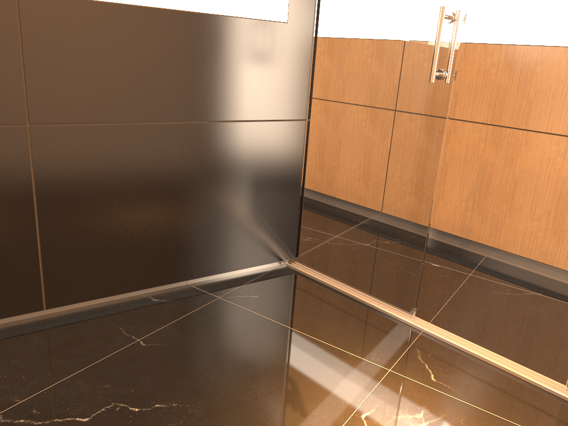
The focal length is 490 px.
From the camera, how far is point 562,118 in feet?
9.87

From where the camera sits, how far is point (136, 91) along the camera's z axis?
2285 millimetres

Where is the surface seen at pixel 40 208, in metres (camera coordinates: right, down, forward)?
(-1.09, -0.02, 2.20)

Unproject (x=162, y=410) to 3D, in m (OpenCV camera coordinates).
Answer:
(-0.45, 0.74, 1.83)

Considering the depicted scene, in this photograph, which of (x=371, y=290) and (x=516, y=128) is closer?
(x=371, y=290)

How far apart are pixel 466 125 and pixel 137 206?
2312 mm

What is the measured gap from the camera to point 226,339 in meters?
2.31

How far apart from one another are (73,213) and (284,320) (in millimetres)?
1147

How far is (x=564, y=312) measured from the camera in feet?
9.22

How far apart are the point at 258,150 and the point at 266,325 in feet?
3.17

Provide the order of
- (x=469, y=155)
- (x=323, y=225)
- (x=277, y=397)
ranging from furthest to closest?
(x=469, y=155), (x=323, y=225), (x=277, y=397)

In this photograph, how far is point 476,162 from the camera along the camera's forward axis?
135 inches

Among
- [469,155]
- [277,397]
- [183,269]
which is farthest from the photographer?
[469,155]

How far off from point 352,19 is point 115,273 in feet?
5.82

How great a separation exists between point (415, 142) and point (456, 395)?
116 centimetres

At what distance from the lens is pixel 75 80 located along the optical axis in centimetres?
213

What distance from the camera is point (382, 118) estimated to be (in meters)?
2.50

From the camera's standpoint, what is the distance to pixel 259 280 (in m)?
2.93

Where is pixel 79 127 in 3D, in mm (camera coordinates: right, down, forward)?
(-911, -379, 2192)

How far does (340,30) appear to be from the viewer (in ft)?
8.52

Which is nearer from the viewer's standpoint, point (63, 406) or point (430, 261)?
point (63, 406)

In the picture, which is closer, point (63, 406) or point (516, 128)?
point (63, 406)

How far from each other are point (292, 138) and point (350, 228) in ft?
2.04
